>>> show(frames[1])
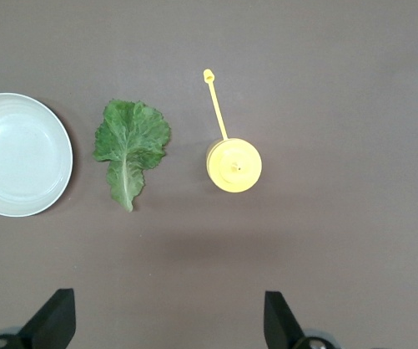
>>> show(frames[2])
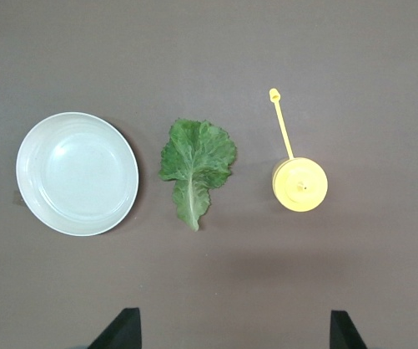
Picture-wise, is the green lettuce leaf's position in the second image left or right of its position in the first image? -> right
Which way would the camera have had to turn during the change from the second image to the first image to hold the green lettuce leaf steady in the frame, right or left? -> left
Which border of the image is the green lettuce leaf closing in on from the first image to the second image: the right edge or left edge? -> right edge
